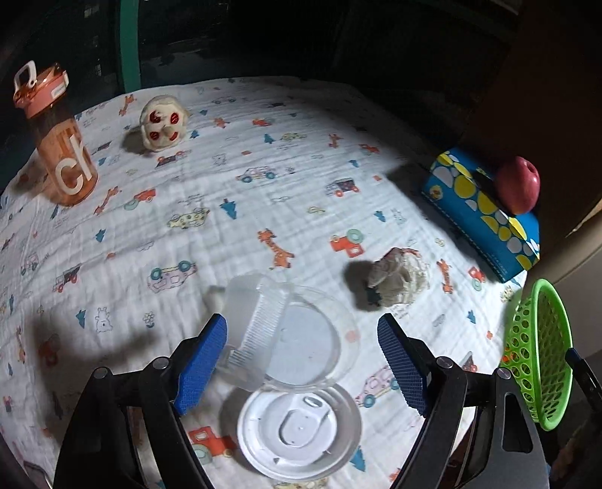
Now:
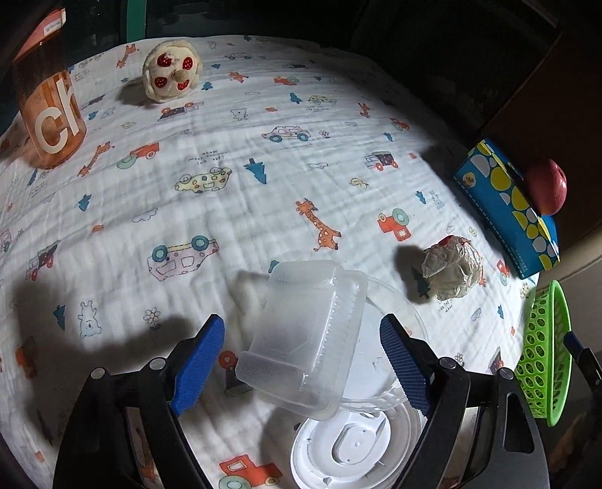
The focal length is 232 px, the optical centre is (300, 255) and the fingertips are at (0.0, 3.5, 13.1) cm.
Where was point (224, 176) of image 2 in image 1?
[203, 215]
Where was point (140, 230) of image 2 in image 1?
[142, 257]
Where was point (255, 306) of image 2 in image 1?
[221, 310]
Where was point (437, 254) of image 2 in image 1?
[380, 265]
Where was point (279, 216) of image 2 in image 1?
[244, 244]
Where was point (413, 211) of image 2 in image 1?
[370, 229]
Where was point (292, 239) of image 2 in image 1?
[253, 261]
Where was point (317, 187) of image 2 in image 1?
[277, 218]
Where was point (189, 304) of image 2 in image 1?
[174, 309]
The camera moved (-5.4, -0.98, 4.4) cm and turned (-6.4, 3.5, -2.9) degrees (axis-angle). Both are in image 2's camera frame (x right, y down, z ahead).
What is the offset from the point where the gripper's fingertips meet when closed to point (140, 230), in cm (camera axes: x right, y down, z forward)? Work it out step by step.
Same point in image 1: (142, 257)
Lens distortion: too large to triangulate
Depth ≈ 14.5 cm
Right of the camera ≈ -12.1 cm
Down from the camera ≈ -1.9 cm
Offset = (right, down, depth) - fingertips = (-12.1, -1.9, 14.5) - (0.0, 3.5, 13.1) = (-12.1, -5.4, 1.4) cm
Between the fingers? no
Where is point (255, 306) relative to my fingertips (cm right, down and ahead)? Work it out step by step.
Same point in image 1: (221, 310)
Lens distortion: too large to triangulate
Depth ≈ 14.9 cm
Right of the camera = (x - centre x) * depth / focal length = (255 - 300) * 14.9 / 232 = -2.9 cm
Down from the camera = (y - centre y) * depth / focal length = (306 - 255) * 14.9 / 232 = 3.3 cm
Offset = (right, down, depth) - fingertips = (-2.9, 3.3, 14.9) - (0.0, 3.5, 13.1) = (-2.9, -0.2, 1.8) cm
Between the fingers? no
